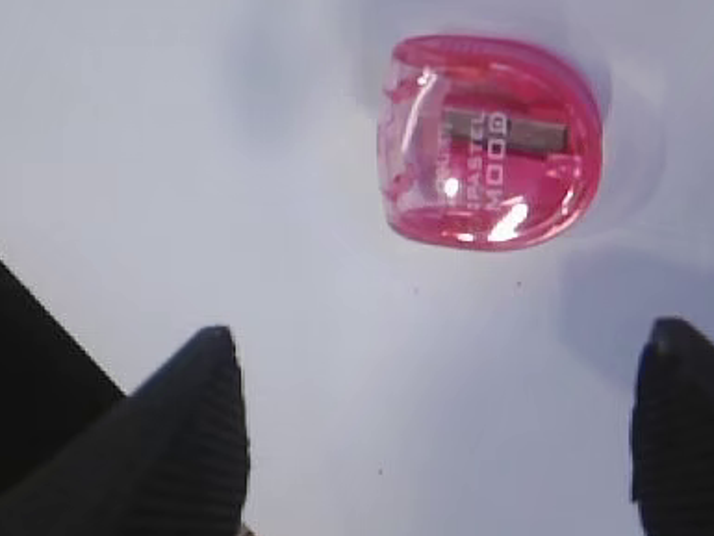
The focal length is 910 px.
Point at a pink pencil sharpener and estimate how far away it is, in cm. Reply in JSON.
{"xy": [488, 145], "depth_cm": 16.1}
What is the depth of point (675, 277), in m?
0.179
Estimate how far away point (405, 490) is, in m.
0.205
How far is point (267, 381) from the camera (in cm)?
20.3
